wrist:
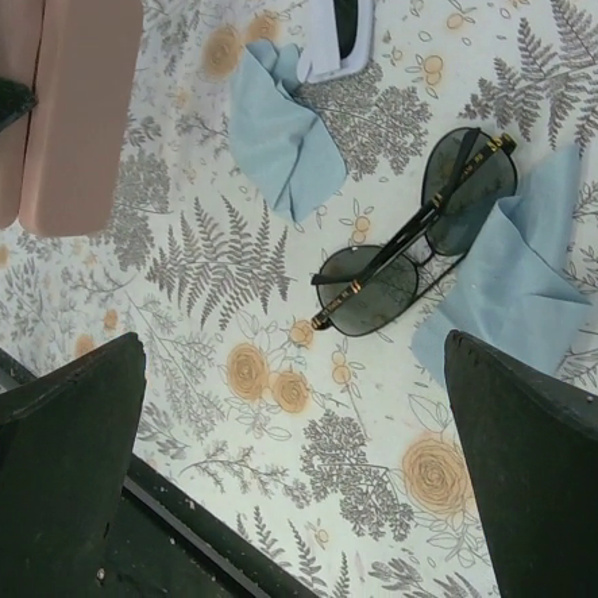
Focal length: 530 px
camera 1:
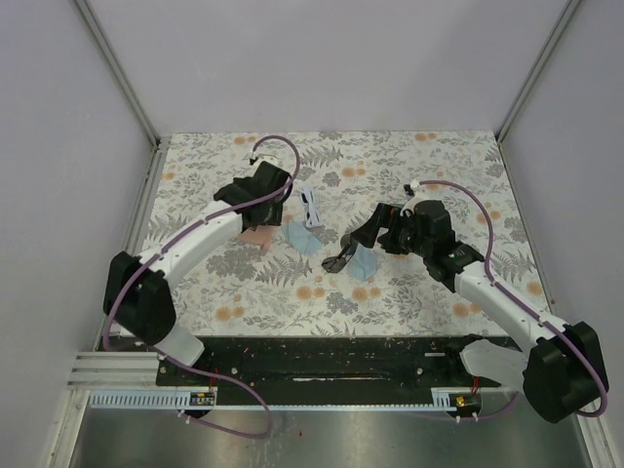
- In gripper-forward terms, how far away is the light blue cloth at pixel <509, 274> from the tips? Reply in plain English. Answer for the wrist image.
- The light blue cloth at pixel <509, 274>: 8.3 cm.
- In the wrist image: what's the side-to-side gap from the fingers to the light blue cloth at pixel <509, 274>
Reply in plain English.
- Something like 10.4 cm to the right.
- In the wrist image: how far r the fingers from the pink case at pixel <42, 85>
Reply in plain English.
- The pink case at pixel <42, 85> is 24.2 cm away.
